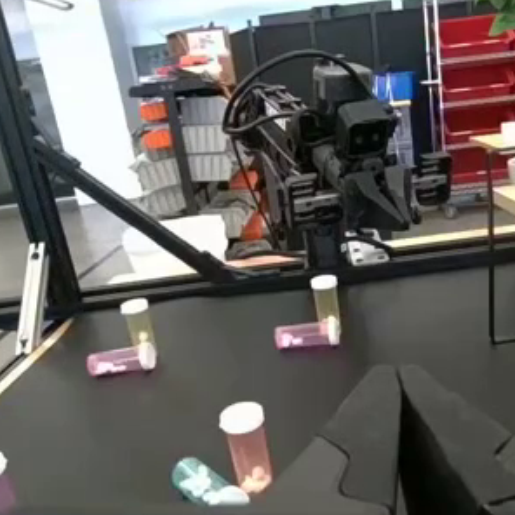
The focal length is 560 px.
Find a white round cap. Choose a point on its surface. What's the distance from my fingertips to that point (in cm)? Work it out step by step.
Where the fingertips would meet: pixel (393, 386), depth: about 10.9 cm
White round cap: pixel (240, 418), depth: about 35.1 cm
Forward = object depth - fingertip depth = 35.1 - 10.9 = 24.2 cm
Right of the fingertips: about -7.1 cm
Down from the fingertips: about 6.1 cm
Straight-line distance = sqrt(forward^2 + right^2 + down^2) = sqrt(24.2^2 + (-7.1)^2 + 6.1^2) = 25.9 cm
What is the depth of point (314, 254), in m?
0.762
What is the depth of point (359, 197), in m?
0.565
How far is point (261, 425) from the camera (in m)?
0.350
